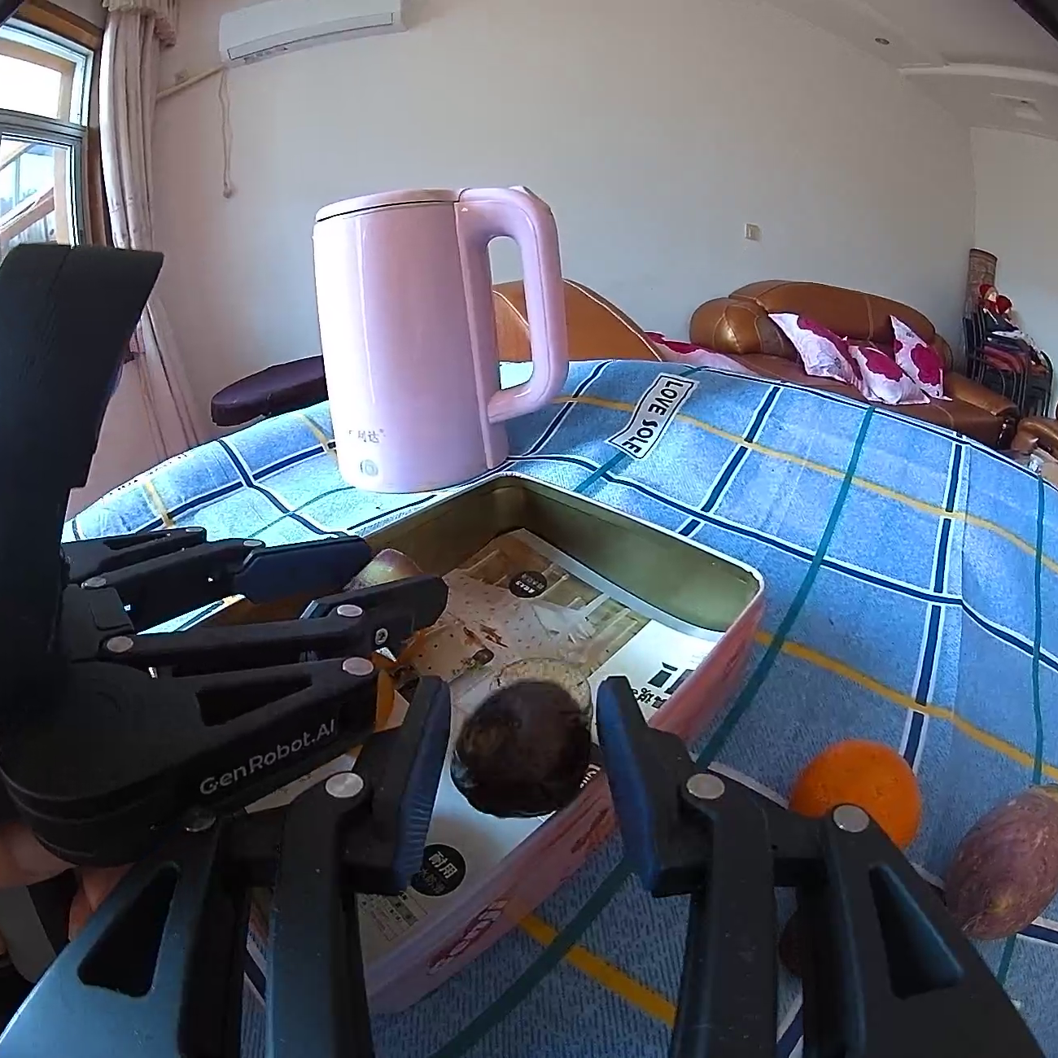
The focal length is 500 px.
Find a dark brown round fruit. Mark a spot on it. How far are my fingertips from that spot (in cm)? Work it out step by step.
Where the fingertips would meet: at (523, 697), depth ≈ 12.9 cm
Dark brown round fruit: at (522, 758), depth ≈ 9.6 cm
Ahead = object depth - fingertip depth = 9.6 - 12.9 = -3.3 cm
Right of the fingertips ≈ 0.0 cm
Down from the fingertips ≈ 0.4 cm
Total distance = √(ahead² + right² + down²) = √((-3.3)² + 0.0² + 0.4²) = 3.3 cm
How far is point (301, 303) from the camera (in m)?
1.83
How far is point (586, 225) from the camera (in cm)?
190.0
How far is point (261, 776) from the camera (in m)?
0.08
